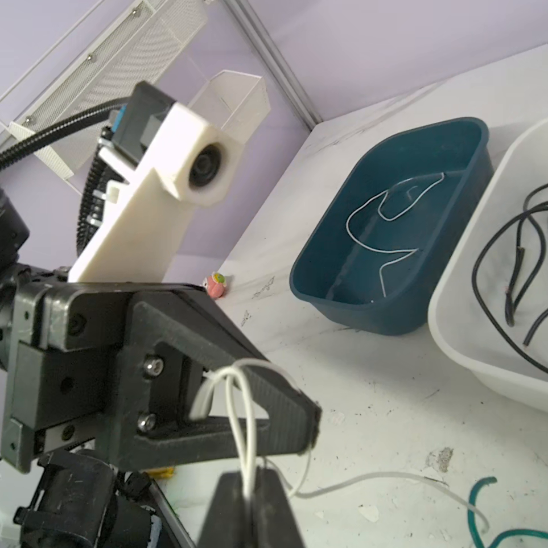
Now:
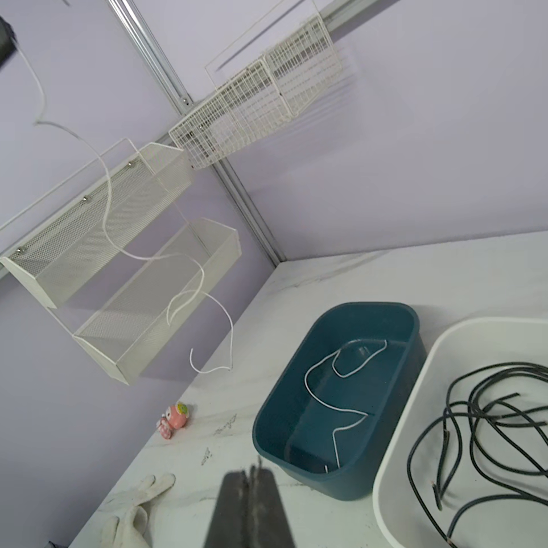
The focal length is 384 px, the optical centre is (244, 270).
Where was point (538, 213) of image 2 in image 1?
out of view
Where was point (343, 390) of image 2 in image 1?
[390, 233]
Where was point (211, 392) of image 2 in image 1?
[248, 261]
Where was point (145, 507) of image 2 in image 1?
hidden
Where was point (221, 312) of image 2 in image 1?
[253, 186]
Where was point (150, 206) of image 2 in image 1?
[160, 53]
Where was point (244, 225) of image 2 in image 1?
[273, 84]
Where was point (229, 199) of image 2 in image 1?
[253, 53]
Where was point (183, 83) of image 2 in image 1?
out of view
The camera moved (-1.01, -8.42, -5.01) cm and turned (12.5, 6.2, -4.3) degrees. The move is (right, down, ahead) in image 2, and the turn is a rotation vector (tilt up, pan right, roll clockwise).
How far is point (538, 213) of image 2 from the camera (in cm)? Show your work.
Same point in image 1: out of view, so can't triangulate
Estimated depth ≈ 57.0 cm
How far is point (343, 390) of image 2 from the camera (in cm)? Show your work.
Same point in image 1: (390, 233)
Lens distortion: small, but non-square pixels can throw off triangulation
Estimated depth ≈ 53.7 cm
